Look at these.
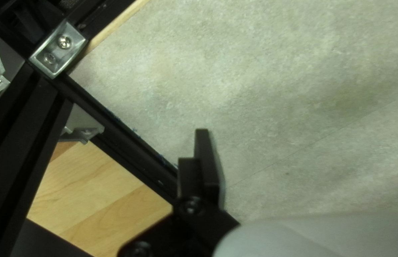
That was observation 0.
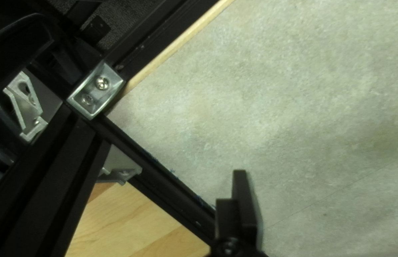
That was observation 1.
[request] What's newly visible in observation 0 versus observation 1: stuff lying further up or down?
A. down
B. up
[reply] A. down
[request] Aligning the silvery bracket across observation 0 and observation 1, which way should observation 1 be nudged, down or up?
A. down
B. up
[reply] B. up
